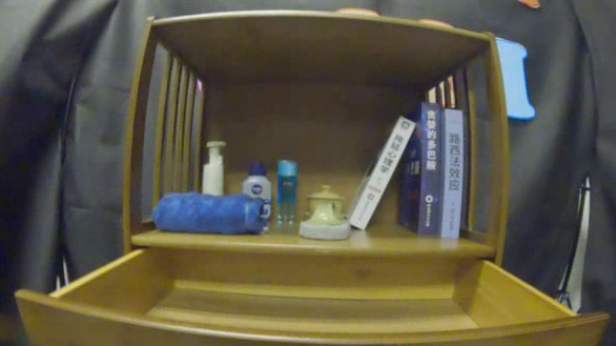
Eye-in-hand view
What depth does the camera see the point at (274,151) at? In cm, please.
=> Its depth is about 80.4 centimetres.
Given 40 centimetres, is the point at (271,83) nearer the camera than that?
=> no
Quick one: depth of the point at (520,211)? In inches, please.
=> That's 33.7 inches.
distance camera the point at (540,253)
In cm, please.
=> 88.0 centimetres.
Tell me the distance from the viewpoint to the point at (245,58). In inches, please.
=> Somewhere near 25.4 inches.
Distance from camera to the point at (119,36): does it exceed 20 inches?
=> yes
